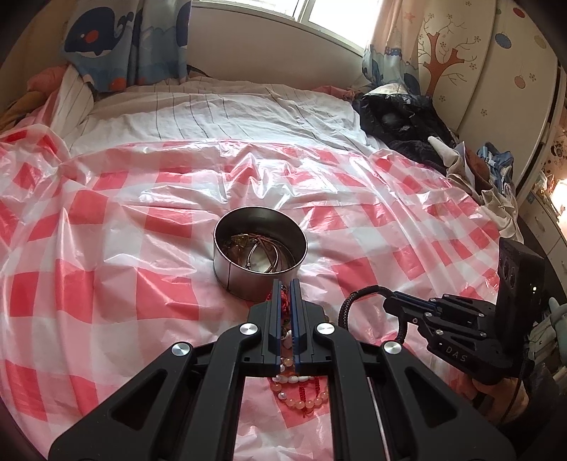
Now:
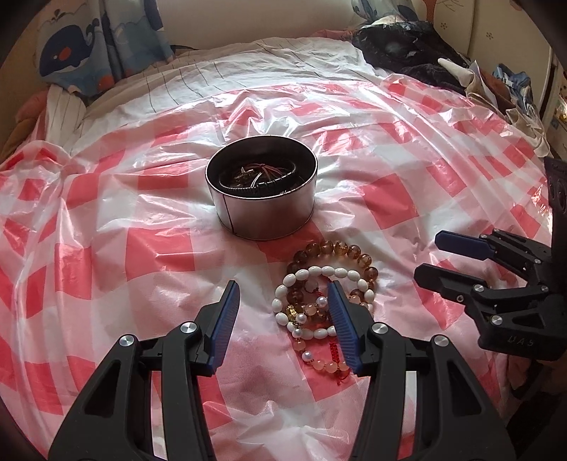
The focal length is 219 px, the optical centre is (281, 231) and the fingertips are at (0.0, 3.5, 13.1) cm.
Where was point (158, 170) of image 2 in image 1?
[164, 213]
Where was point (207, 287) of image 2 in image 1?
[207, 335]
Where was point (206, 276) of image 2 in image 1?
[206, 325]
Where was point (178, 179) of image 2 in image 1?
[183, 229]
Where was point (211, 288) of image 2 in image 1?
[210, 336]
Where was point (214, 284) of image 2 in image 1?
[212, 334]
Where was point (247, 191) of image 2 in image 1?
[246, 261]
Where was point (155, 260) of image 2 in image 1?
[166, 307]
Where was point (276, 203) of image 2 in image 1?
[270, 277]
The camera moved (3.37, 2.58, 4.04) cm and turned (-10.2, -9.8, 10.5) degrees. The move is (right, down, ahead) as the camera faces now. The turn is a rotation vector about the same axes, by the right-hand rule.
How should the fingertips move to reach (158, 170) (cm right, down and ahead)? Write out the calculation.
In image 1: (164, 213)
Lens distortion: too large to triangulate
Depth ≈ 21.2 cm
Right of the camera ≈ -13.8 cm
Down from the camera ≈ -6.8 cm
Offset = (right, down, depth) - fingertips = (-13.8, -6.8, 21.2) - (0.0, 3.5, 13.1) = (-13.8, -10.3, 8.1) cm
Would the fingertips close on that exact spot? no
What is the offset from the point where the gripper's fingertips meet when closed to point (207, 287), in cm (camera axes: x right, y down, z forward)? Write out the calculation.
In image 1: (207, 335)
Lens distortion: large, but it has little effect on this depth
Corrected for the turn = (207, 335) rotated by (10.2, 9.8, -10.5) degrees = (265, 295)
Parallax in x = 265 - 207 = 58 px
Pixels from centre = 265 - 281 = -16 px
Depth = (focal length · move right - pixels from centre · move ahead) / parallax = (219 · 3.37 - (-16) · 4.04) / 58 = (738.03 - (-64.64)) / 58 = 802.67 / 58 = 13.8 cm
Right of the camera ≈ -5.0 cm
Down from the camera ≈ 3.8 cm
Offset = (right, down, depth) - fingertips = (-5.0, 3.8, 13.8) - (0.0, 3.5, 13.1) = (-5.0, 0.3, 0.7) cm
Would the fingertips close on that exact spot? maybe
